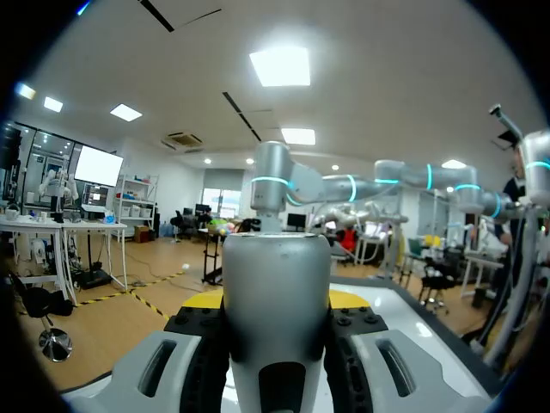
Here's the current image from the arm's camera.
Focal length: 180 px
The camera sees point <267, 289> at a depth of 2.7 in.
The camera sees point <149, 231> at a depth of 140.7 in.
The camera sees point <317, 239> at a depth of 3.1 in.
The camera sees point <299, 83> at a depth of 68.5 in.
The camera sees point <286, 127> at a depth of 119.3 in.
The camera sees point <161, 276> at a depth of 80.0 in.
